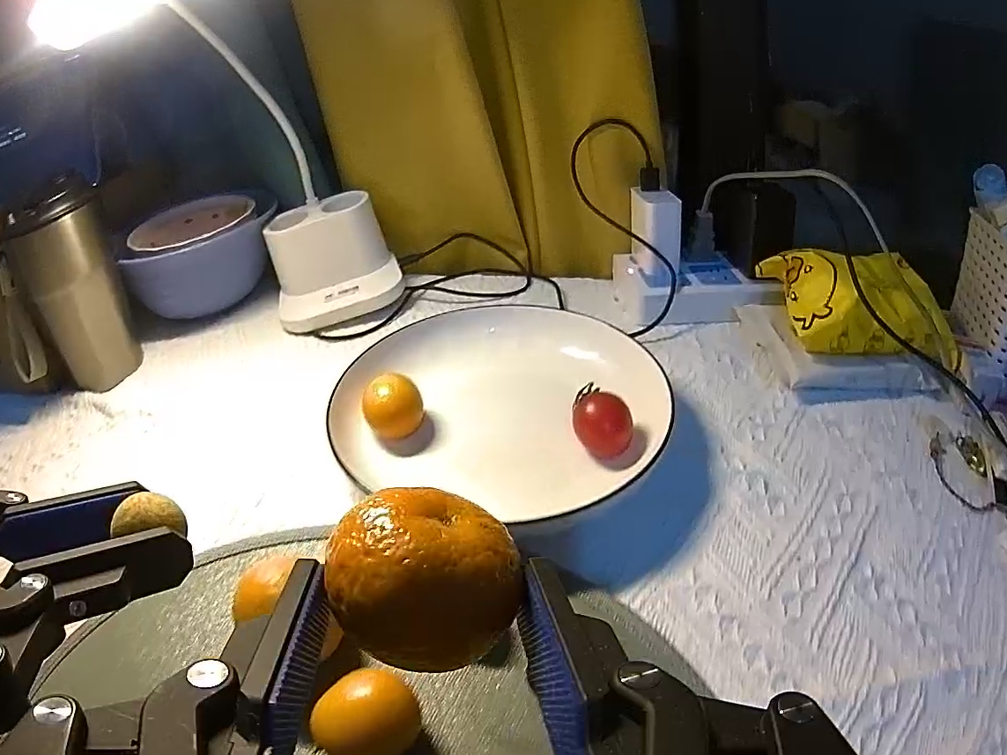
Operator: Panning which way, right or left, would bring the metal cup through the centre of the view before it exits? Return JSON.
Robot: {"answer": "left"}
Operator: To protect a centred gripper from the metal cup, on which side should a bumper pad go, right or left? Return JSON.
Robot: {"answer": "left"}
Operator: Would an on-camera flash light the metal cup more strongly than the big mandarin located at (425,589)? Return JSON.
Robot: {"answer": "no"}
